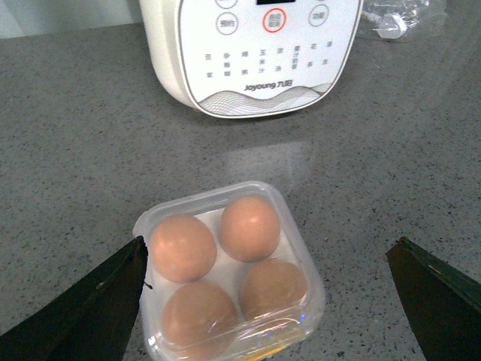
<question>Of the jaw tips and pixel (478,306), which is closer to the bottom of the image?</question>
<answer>pixel (478,306)</answer>
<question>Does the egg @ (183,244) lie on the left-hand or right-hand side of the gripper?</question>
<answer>left</answer>
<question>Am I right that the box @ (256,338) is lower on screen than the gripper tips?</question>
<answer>yes</answer>
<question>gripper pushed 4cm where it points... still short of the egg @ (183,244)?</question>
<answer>yes</answer>
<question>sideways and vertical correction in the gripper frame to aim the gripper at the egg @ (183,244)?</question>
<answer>4.2cm left, then 4.7cm down</answer>
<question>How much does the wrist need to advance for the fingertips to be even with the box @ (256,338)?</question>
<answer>2.2cm</answer>
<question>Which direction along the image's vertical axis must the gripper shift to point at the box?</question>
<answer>down</answer>
